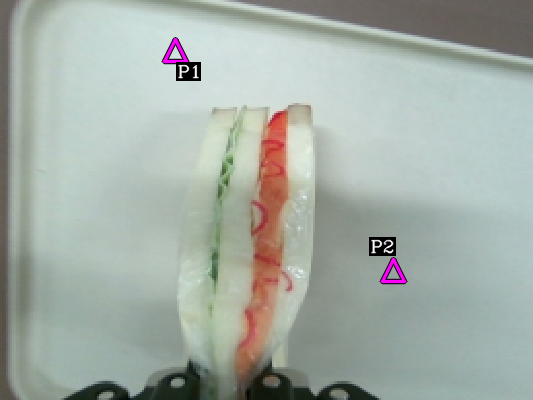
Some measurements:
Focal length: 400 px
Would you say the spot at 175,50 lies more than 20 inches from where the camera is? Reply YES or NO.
NO
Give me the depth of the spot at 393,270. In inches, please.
9.6 inches
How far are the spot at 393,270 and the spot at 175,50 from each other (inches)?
7.0 inches
